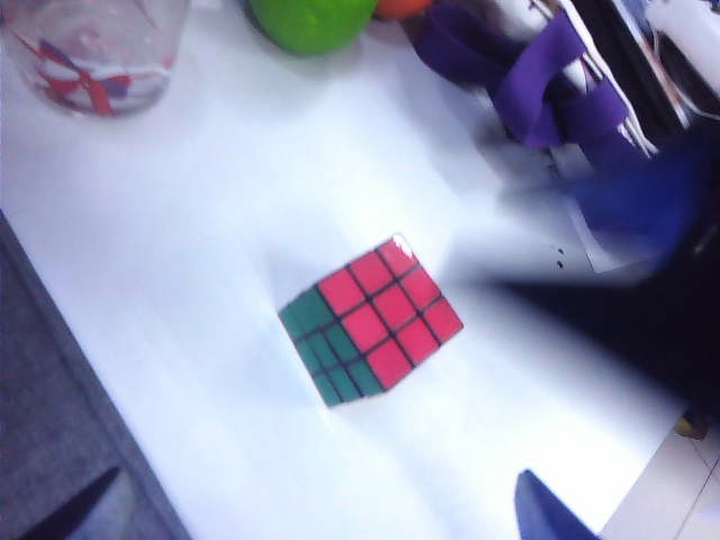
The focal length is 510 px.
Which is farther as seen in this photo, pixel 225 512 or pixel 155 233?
pixel 155 233

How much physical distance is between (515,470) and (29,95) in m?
0.327

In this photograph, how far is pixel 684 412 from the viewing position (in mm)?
389

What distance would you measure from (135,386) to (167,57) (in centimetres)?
15.5

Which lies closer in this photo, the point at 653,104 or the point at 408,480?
the point at 408,480

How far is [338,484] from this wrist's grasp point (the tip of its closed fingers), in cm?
17.0

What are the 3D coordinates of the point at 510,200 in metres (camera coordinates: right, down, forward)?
(0.106, -0.053, 0.385)

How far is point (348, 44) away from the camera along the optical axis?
0.332 m

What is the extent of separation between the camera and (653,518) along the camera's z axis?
4.263 feet

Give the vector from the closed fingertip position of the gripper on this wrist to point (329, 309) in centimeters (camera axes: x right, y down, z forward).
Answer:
(-0.8, -2.1, 12.4)

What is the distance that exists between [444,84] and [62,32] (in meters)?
0.269

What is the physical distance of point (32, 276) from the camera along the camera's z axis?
0.688ft

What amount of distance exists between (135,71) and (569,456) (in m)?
0.324

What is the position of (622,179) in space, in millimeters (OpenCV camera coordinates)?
(95, -35, 194)

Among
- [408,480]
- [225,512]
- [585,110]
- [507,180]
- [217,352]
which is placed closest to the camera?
[225,512]

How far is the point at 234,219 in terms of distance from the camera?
0.907ft

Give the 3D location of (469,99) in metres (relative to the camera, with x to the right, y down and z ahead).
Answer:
(0.079, -0.136, 0.406)

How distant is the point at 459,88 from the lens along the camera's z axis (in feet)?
1.329

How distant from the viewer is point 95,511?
3.18 inches

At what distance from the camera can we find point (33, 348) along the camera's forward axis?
196 mm

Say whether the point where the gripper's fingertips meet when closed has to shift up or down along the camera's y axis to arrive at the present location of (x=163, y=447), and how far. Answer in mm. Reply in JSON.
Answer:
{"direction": "down", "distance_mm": 38}

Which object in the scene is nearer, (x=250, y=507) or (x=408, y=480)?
(x=250, y=507)

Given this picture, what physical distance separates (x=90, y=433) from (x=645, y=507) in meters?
1.470

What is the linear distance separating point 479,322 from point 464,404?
2.19 inches

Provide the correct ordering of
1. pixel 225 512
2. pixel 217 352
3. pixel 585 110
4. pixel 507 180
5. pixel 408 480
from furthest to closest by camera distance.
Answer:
pixel 507 180
pixel 585 110
pixel 408 480
pixel 217 352
pixel 225 512

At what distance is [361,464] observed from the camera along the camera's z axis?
0.260 metres

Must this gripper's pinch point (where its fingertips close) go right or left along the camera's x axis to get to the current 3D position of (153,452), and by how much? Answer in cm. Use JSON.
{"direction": "left", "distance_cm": 8.3}
